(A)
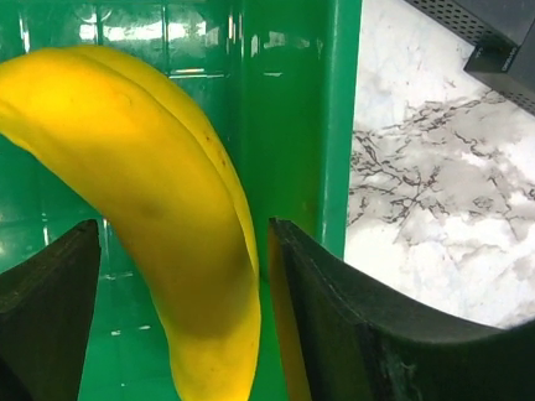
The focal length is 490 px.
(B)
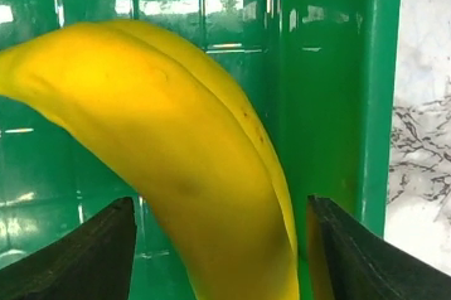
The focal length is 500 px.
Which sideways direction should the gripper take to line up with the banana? left
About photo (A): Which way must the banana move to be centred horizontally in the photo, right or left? right
